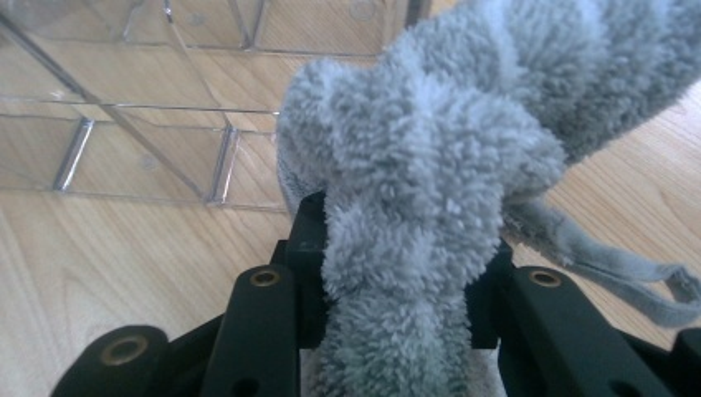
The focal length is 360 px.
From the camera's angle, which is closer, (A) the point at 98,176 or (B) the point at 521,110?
(B) the point at 521,110

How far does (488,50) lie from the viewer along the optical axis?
0.237ft

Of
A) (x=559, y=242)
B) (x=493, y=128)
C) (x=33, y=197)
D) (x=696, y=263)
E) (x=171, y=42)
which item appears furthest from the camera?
(x=171, y=42)

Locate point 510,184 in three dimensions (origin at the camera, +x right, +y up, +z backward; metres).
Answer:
(0.033, 0.003, -0.073)

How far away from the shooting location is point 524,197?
0.257 ft

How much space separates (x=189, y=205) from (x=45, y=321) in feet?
0.25

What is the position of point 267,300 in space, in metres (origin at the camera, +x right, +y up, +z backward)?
(-0.015, -0.019, -0.065)

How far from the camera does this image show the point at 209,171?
180 mm

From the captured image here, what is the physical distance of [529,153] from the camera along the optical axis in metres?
0.07

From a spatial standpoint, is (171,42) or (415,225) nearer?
(415,225)

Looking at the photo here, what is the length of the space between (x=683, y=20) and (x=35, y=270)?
0.24 meters

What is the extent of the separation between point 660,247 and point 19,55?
14.03 inches

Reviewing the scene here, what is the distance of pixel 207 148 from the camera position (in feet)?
0.61

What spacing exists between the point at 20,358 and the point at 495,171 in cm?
19.7

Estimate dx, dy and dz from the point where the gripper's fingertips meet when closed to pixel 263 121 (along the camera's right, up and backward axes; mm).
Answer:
(-54, 47, -78)

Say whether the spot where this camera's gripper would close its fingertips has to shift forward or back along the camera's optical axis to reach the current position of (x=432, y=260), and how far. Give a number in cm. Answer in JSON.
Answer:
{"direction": "back", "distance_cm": 4.3}

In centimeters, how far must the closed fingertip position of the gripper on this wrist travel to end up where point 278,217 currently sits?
7.1

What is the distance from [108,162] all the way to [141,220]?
1.58 inches

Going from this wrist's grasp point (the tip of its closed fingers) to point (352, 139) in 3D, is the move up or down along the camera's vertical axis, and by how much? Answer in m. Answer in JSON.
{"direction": "up", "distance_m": 0.018}

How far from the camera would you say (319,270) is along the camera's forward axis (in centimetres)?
7.5

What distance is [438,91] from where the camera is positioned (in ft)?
0.23

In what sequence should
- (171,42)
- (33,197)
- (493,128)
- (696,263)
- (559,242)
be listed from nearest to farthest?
(493,128)
(559,242)
(696,263)
(33,197)
(171,42)

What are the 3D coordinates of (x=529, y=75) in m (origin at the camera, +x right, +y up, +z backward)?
(0.037, 0.025, -0.073)

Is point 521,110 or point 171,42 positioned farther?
point 171,42

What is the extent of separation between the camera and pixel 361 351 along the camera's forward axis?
2.76 inches

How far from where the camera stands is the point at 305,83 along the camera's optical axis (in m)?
0.08

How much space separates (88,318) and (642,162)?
0.27 meters
